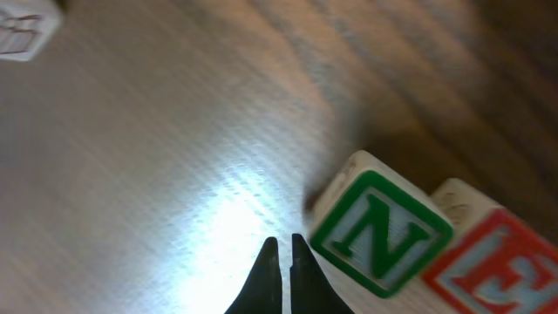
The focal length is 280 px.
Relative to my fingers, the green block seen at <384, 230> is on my right.
